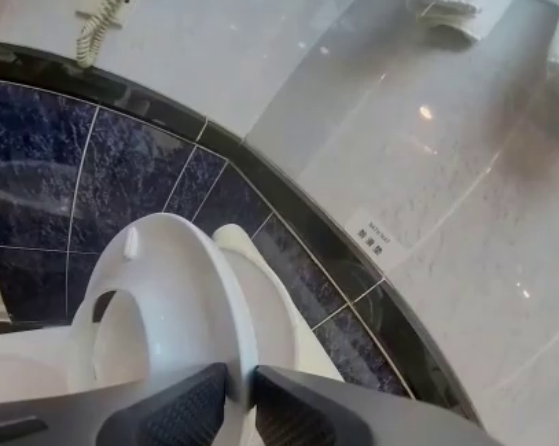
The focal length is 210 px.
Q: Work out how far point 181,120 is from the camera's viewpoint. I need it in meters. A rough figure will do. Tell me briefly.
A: Seen from the camera, point 181,120 lies at a depth of 0.41 m.
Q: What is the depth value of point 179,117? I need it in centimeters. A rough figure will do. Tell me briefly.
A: From the lens, point 179,117 is about 40 cm away.
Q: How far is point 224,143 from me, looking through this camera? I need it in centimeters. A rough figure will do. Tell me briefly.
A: Point 224,143 has a depth from the camera of 51 cm.
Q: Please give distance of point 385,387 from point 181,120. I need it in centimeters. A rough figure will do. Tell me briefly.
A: Between point 385,387 and point 181,120, the distance is 62 cm.
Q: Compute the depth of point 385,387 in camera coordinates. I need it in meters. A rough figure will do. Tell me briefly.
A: Point 385,387 appears at a camera distance of 0.24 m.
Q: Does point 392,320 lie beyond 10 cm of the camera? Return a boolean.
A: true
